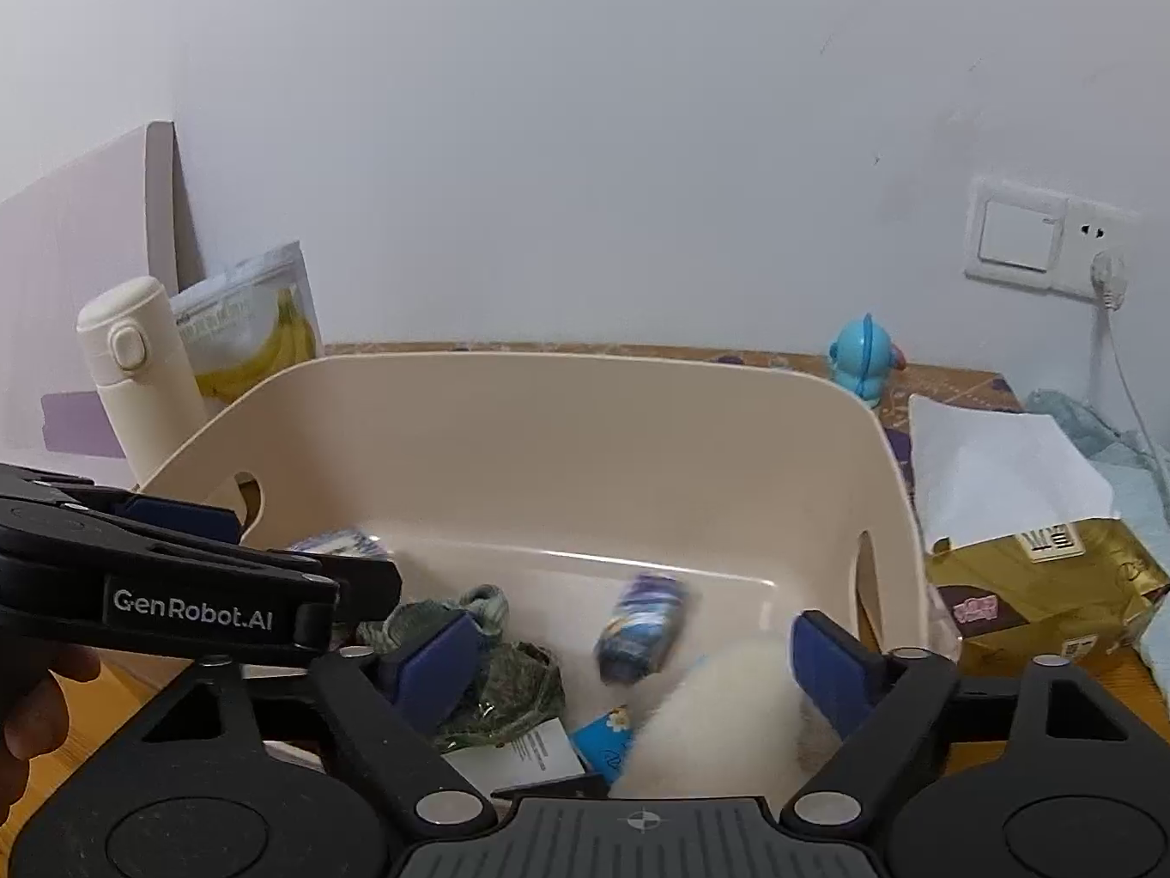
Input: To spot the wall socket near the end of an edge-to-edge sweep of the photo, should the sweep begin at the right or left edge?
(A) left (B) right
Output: (A)
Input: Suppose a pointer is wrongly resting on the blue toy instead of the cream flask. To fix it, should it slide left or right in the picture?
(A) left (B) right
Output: (A)
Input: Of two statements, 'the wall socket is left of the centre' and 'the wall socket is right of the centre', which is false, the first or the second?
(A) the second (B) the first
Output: (B)
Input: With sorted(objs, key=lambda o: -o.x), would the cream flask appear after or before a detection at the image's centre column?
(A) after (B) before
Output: (A)
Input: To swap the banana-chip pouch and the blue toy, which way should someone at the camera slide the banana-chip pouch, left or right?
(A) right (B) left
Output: (A)
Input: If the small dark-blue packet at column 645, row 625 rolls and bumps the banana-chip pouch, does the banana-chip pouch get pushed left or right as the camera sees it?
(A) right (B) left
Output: (B)
